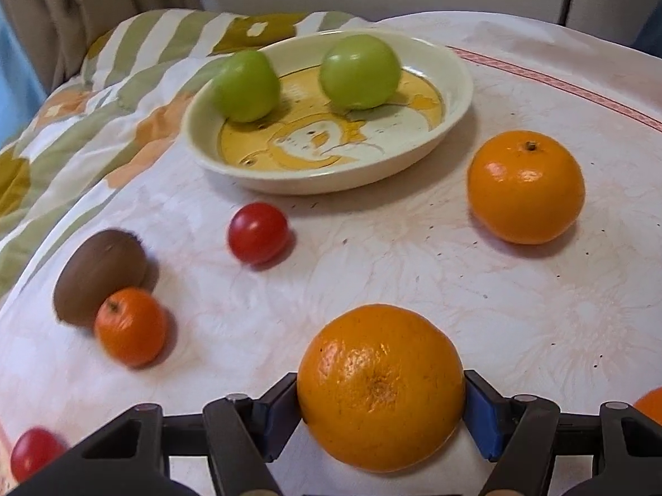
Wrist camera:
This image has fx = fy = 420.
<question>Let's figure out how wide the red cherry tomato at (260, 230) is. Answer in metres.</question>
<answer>approximately 0.032 m</answer>
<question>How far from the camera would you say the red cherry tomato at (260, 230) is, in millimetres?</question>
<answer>approximately 199 mm</answer>
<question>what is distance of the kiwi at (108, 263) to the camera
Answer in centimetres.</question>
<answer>approximately 18.5 cm</answer>
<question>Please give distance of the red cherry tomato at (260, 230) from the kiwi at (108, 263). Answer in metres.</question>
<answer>approximately 0.086 m</answer>
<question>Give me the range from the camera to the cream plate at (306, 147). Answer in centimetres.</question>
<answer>approximately 25.7 cm</answer>
